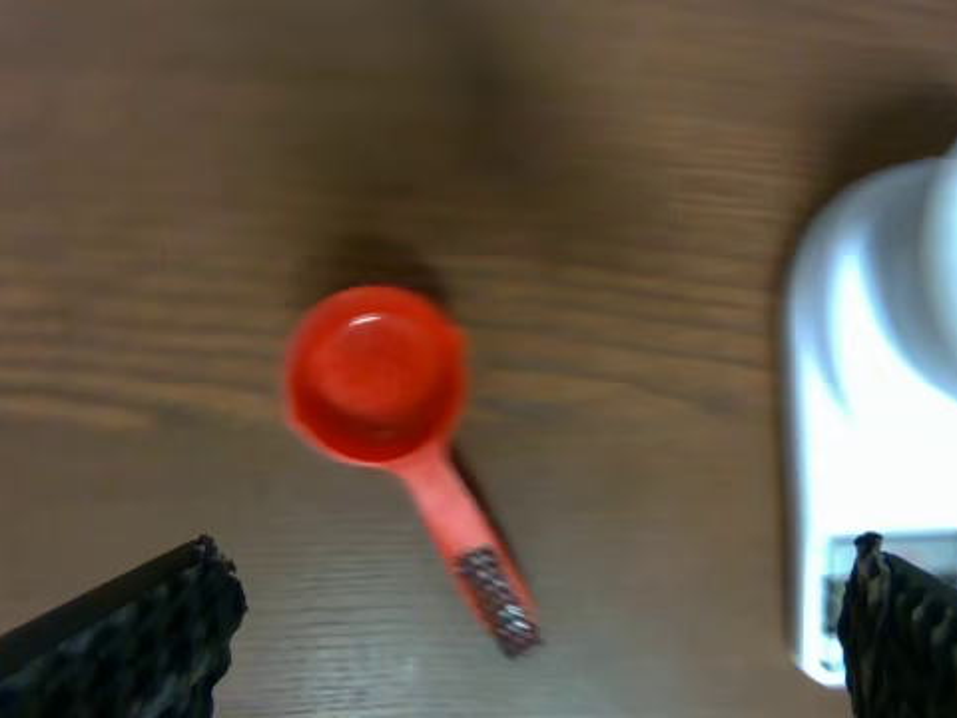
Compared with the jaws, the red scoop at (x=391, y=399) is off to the left.
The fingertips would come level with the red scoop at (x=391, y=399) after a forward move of 15.6 cm.
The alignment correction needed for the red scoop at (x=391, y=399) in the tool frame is 6.1 cm to the left and 5.7 cm down.
